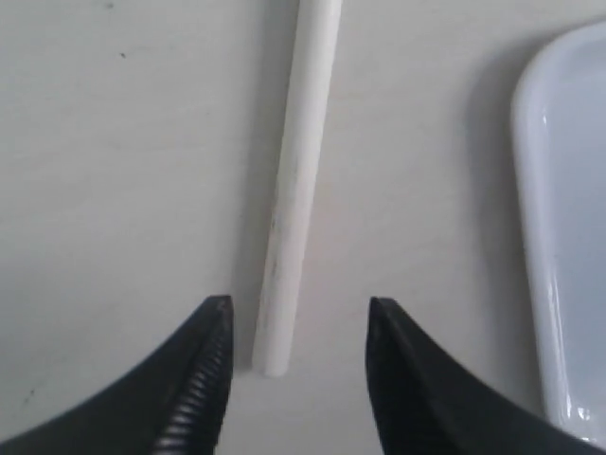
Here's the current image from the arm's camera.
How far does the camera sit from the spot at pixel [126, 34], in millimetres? The camera is 164 millimetres from the spot at pixel [126, 34].
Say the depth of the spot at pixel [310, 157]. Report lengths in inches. It's about 7.2 inches away.
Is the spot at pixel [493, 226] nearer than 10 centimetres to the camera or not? No
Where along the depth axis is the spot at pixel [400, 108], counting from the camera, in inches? Somewhere near 7.2 inches.
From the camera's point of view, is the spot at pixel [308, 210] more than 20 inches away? No
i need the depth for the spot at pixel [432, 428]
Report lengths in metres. Looks like 0.071 metres.
